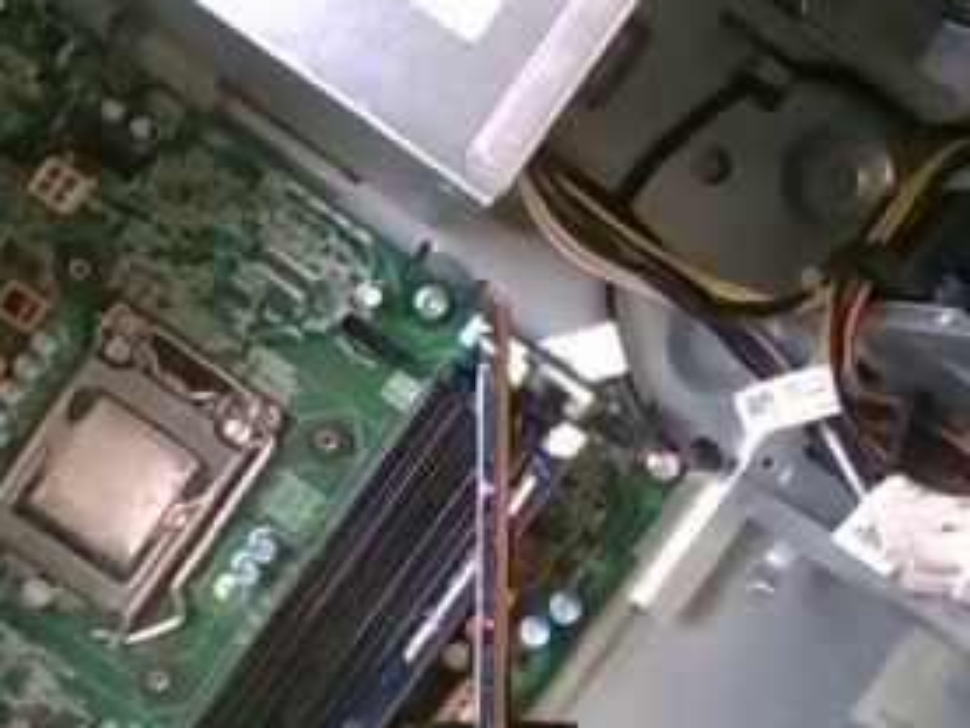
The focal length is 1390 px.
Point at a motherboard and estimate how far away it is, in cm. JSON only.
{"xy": [12, 547], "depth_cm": 34.6}
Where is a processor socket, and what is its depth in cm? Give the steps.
Location: (152, 442)
Edges: (55, 578), (206, 359)
Size in the image = sqrt((206 - 55)**2 + (578 - 359)**2) = 266 px
Actual size ~ 6.6 cm
Distance from the camera = focal length * actual size / size in the image = 1390 * 6.6 / 266 = 34.5 cm
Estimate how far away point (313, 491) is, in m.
0.35
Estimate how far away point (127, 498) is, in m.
0.34
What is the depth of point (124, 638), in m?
0.35
